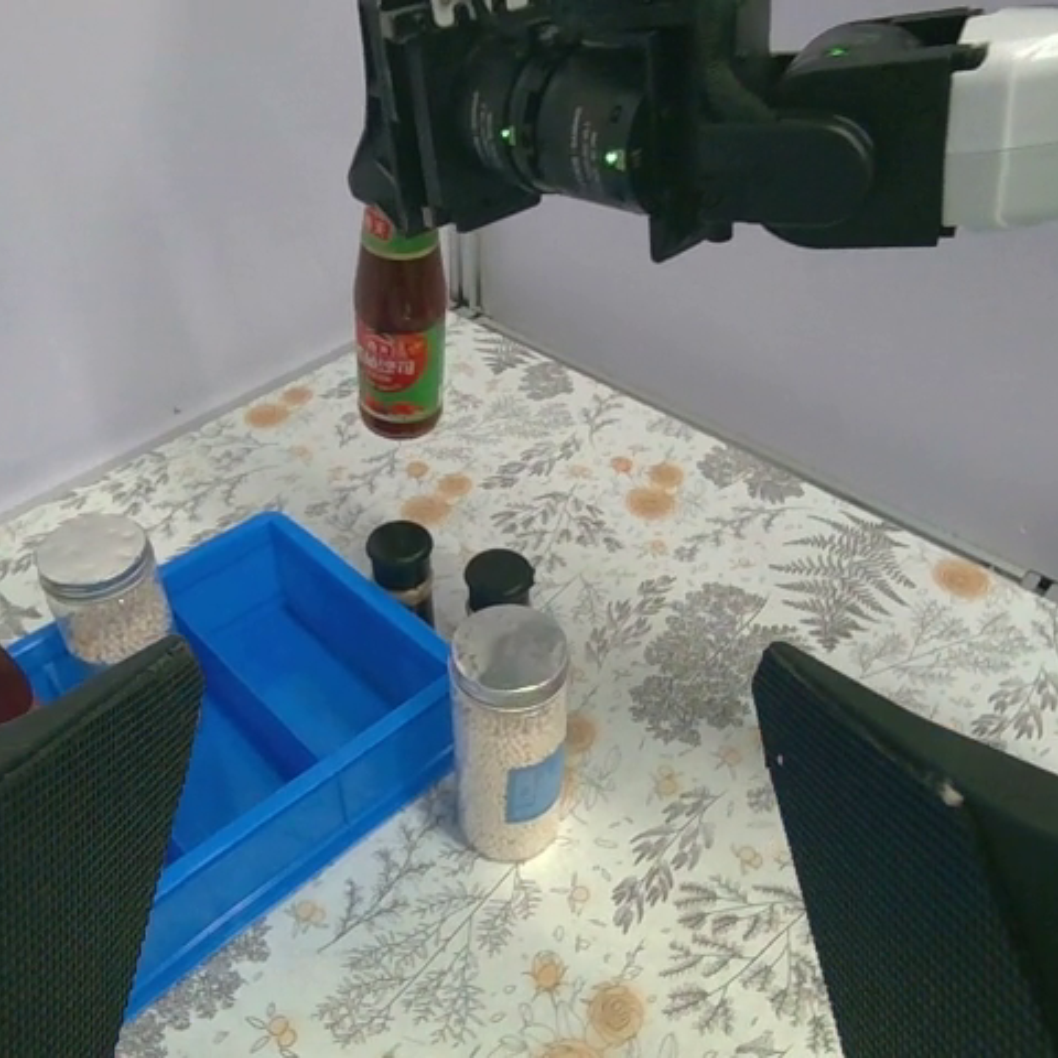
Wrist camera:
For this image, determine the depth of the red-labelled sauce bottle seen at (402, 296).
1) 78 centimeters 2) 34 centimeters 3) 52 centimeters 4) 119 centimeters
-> 3
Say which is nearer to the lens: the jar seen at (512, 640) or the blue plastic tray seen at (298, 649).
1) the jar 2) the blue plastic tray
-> 1
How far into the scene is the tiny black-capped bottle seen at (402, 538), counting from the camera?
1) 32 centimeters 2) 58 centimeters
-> 2
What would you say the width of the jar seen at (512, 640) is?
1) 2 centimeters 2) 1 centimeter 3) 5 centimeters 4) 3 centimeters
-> 3
